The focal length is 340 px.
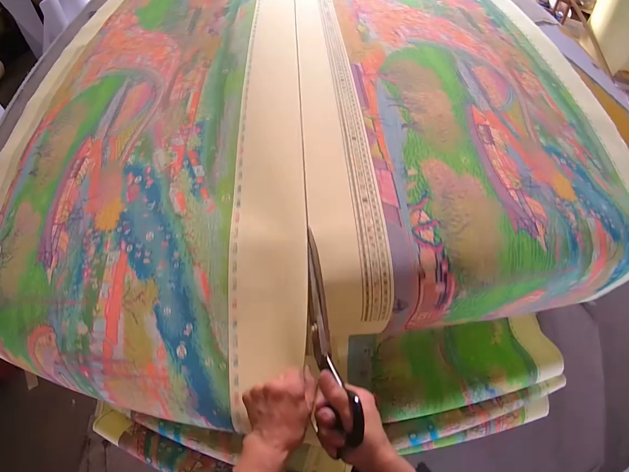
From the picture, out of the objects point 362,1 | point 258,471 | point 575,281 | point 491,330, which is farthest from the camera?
point 491,330

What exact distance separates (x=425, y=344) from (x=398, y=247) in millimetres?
602

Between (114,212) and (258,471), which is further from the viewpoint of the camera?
(114,212)

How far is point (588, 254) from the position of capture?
1.355 ft

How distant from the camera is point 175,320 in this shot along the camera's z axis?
0.385 metres

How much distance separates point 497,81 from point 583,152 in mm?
239

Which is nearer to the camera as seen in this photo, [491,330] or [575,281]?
[575,281]

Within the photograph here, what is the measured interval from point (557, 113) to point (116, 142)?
0.899 meters

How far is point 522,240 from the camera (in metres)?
0.413

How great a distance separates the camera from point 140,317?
1.259 feet

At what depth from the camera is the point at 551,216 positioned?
1.403 feet

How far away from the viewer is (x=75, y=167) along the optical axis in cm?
51.1

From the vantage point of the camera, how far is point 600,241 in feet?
1.355

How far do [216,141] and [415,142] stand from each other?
0.315 metres

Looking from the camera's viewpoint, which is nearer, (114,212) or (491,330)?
(114,212)

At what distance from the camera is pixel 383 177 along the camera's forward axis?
0.471 m

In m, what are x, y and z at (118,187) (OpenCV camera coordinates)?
(-0.316, -0.078, 0.480)

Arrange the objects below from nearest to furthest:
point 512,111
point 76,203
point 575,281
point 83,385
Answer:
point 83,385, point 575,281, point 76,203, point 512,111

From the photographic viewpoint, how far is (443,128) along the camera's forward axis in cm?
52.1

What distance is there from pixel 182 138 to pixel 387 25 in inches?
21.58

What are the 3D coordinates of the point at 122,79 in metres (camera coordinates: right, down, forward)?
(-0.441, -0.362, 0.631)

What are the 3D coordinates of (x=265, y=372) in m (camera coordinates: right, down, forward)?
(-0.055, 0.155, 0.361)

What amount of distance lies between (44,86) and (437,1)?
114.0cm
